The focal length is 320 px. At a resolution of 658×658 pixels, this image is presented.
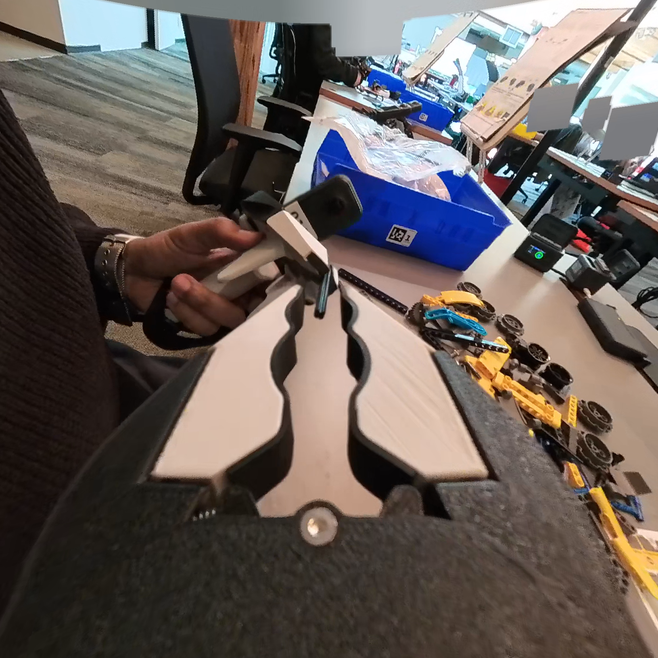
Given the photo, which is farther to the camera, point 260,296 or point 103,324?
point 103,324

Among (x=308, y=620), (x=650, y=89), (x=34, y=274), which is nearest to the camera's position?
(x=308, y=620)

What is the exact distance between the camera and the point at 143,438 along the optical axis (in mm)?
71

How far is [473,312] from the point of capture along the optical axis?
45.9cm

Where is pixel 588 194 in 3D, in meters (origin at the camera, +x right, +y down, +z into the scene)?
(1.736, -0.905, 2.164)

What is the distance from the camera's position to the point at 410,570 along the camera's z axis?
4.8 centimetres

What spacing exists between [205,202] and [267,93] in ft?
11.659

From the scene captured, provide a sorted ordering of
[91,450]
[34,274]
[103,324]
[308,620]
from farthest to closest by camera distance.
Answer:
[103,324] → [91,450] → [34,274] → [308,620]

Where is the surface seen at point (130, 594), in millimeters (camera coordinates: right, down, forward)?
(-27, 36, 45)

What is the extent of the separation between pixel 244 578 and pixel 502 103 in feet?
4.855

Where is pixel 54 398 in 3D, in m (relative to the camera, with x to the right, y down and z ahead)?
(-0.165, 0.042, 0.196)

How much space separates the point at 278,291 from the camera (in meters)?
0.221

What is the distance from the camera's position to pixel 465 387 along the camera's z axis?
0.278ft

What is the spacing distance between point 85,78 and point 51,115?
1.016 meters

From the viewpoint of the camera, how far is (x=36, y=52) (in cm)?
268.2

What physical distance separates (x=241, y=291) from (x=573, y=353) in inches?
19.27

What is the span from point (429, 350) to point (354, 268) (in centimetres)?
36.6

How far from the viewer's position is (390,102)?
1924mm

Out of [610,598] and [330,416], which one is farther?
[330,416]

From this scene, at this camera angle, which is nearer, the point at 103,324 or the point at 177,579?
the point at 177,579

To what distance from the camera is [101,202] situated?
154.7 centimetres

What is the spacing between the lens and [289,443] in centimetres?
7.4

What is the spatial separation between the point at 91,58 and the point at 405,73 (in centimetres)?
308.7
